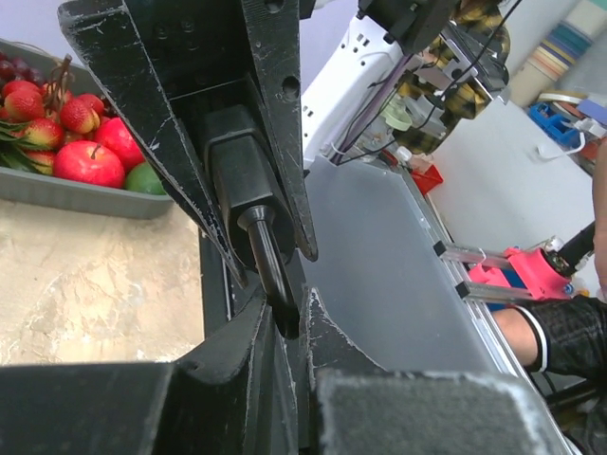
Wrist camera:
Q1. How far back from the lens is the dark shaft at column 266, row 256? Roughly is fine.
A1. Approx. 13cm.

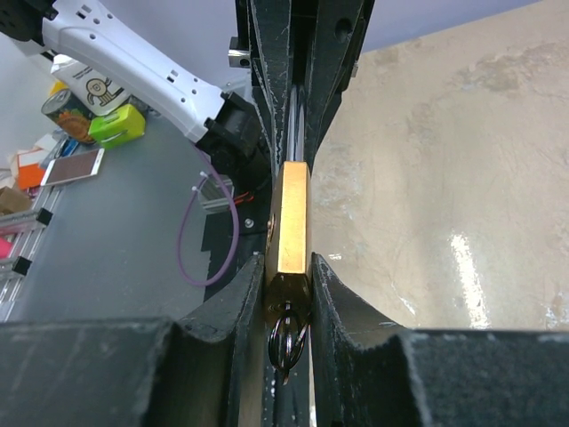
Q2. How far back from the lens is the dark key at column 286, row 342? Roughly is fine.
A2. Approx. 11cm.

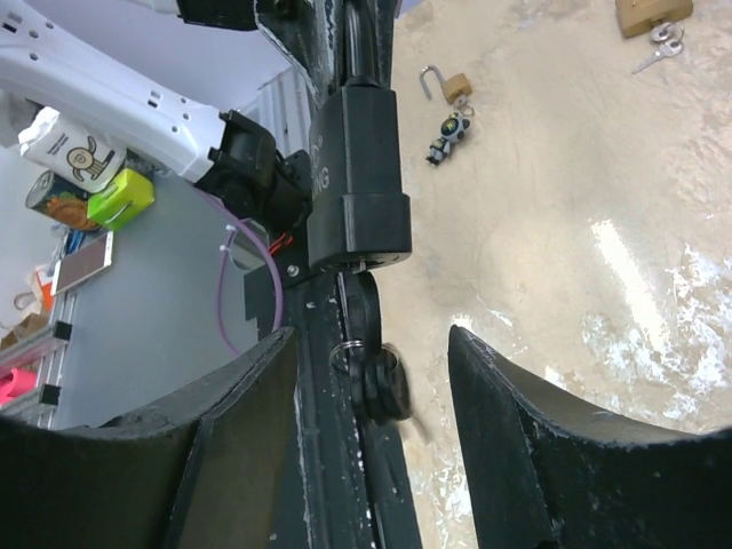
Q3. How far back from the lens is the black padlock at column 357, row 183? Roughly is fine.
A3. Approx. 12cm.

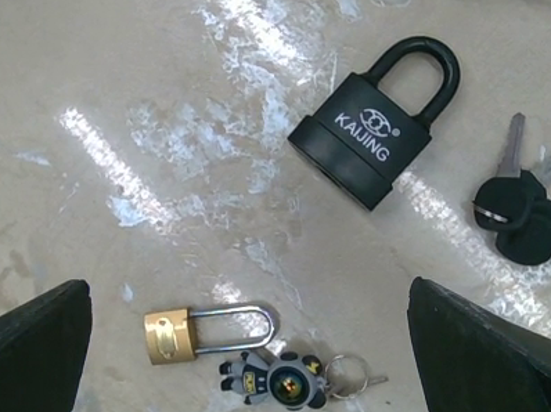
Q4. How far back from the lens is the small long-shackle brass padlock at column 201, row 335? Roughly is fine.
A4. Approx. 31cm.

